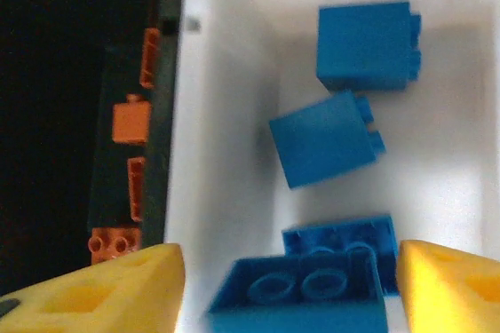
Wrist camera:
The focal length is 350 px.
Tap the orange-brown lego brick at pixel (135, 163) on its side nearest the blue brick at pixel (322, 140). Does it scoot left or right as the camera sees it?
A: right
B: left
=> B
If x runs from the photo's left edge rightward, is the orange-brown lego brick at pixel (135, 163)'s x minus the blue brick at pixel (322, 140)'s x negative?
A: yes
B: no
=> A
